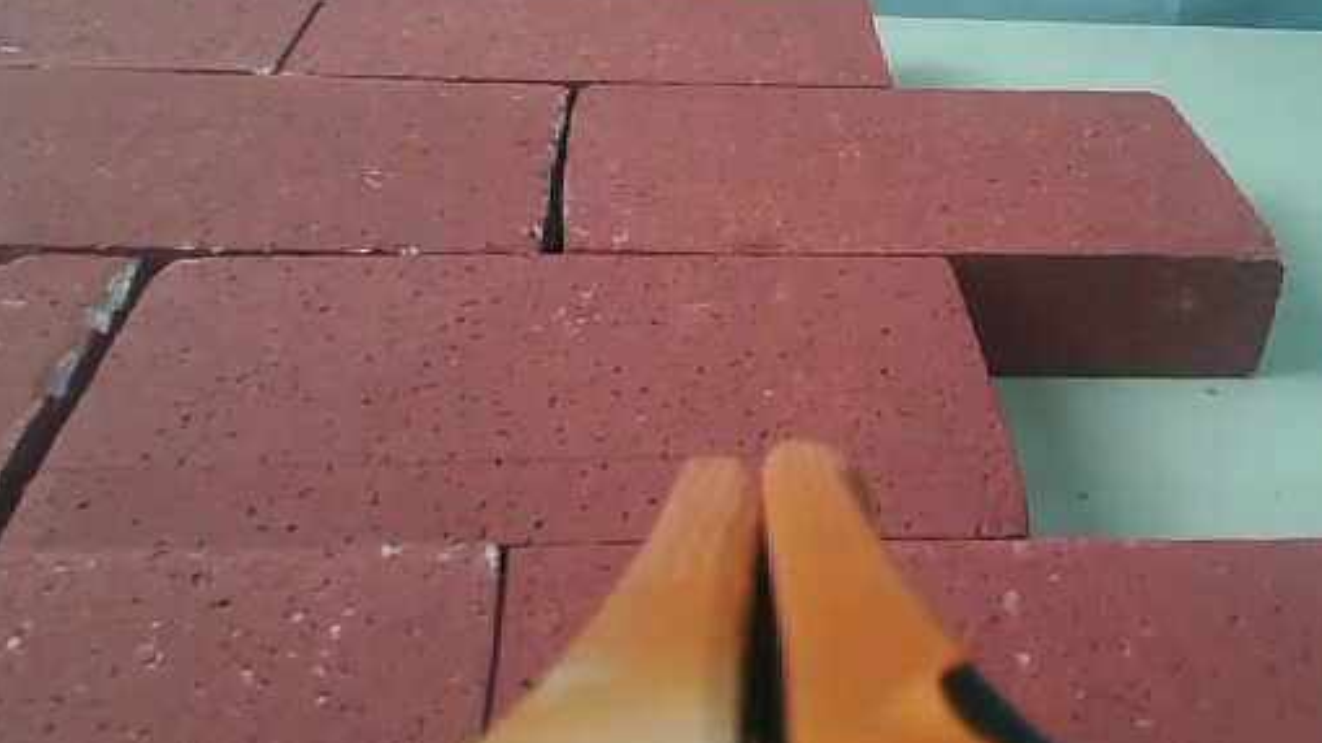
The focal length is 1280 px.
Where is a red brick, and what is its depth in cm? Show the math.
Location: (393, 22)
Opposite edges: (319, 20), (877, 34)
Size in pixels = sqrt((877 - 319)^2 + (34 - 20)^2) = 558 px
Actual size: about 23.1 cm
Distance = focal length * actual size / size in pixels = 1280 * 23.1 / 558 = 53.0 cm
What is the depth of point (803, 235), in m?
0.408
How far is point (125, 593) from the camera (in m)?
0.274
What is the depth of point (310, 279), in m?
0.374
